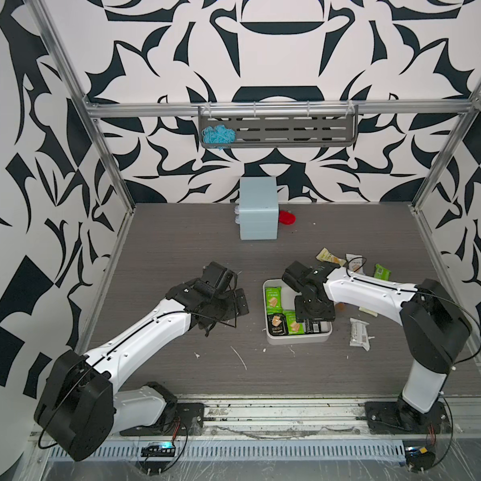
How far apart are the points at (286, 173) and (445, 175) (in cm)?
57.6
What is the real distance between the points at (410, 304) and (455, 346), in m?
0.092
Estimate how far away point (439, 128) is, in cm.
101.4
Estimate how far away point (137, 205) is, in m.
1.237
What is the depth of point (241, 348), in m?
0.873
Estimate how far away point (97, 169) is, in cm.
104.0
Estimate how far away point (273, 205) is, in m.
0.998
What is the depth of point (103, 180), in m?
1.082
